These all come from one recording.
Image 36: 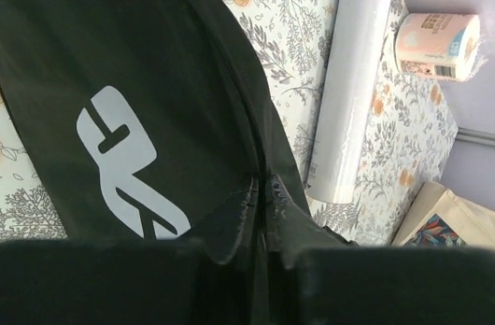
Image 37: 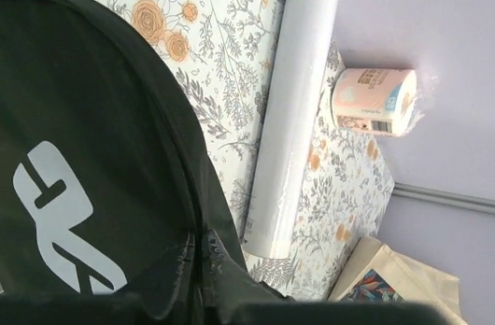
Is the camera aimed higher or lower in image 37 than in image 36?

higher

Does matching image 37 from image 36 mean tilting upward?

yes

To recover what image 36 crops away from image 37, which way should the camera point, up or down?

up

